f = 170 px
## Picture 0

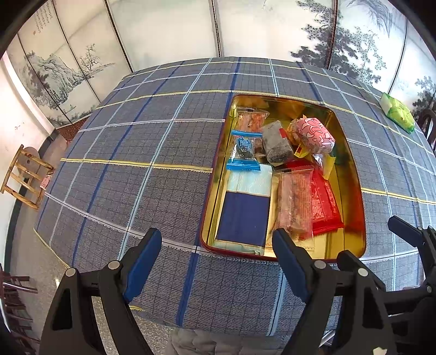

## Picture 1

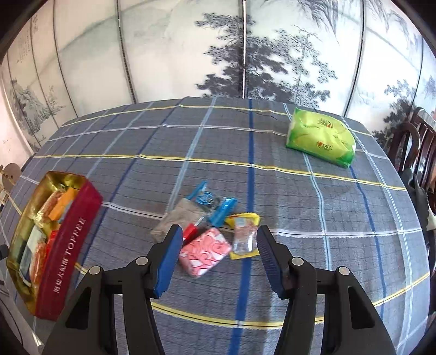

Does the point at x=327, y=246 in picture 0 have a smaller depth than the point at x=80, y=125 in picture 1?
yes
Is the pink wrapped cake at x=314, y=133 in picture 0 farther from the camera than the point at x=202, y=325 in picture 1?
yes
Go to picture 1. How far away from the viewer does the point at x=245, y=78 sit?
51.6 centimeters
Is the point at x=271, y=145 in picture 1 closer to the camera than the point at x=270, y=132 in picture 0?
no
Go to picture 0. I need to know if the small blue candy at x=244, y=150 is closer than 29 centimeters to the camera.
yes
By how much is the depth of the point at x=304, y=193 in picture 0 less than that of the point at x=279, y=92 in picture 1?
37.0 centimeters
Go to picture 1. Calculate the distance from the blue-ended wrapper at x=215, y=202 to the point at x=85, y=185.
18.8 centimeters
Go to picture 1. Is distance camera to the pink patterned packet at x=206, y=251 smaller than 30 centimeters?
yes
